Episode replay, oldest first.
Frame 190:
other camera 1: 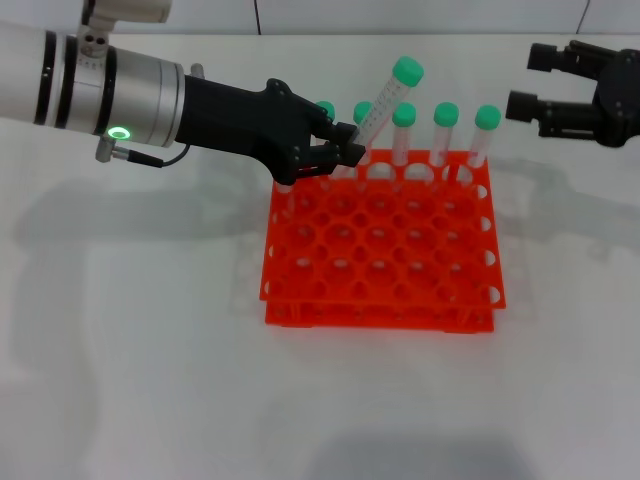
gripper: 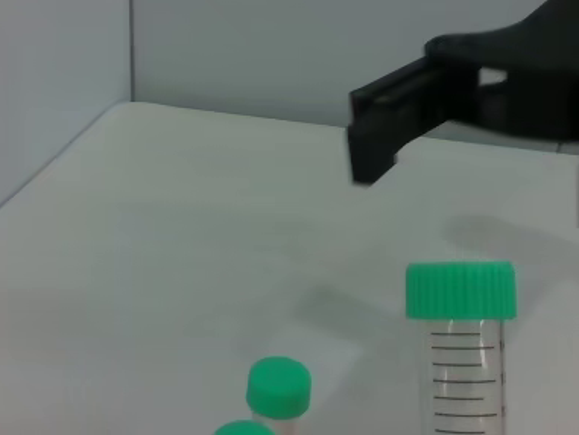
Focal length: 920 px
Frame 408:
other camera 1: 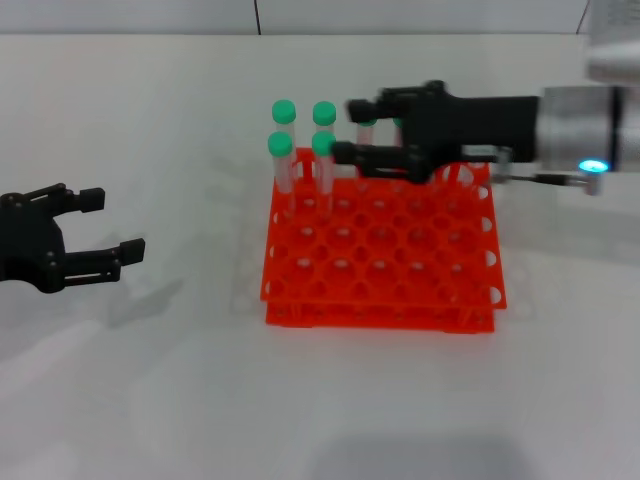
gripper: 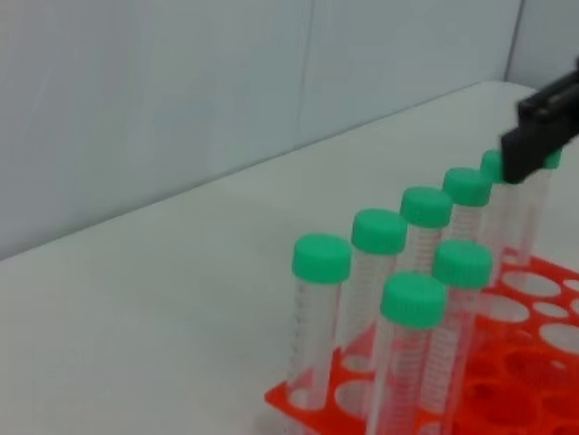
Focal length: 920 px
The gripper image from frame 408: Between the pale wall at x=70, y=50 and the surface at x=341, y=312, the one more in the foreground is the surface at x=341, y=312.
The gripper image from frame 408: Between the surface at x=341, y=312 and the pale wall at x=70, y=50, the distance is 10 inches.
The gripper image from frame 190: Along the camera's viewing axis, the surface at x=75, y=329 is 20 inches out.
